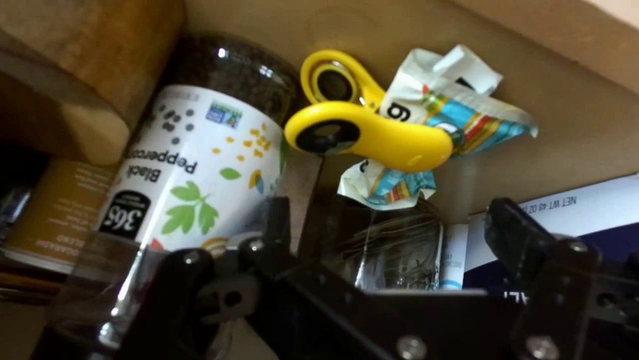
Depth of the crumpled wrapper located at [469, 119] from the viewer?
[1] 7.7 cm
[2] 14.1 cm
[2]
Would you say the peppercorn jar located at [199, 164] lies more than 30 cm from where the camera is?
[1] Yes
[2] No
[2]
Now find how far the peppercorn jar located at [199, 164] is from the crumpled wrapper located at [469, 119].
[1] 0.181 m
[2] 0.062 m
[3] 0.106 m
[3]
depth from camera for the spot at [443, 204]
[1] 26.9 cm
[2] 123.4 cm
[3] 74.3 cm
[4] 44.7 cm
[1]
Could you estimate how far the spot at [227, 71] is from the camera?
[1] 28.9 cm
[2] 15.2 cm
[2]
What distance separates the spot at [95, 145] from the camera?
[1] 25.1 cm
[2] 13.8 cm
[2]
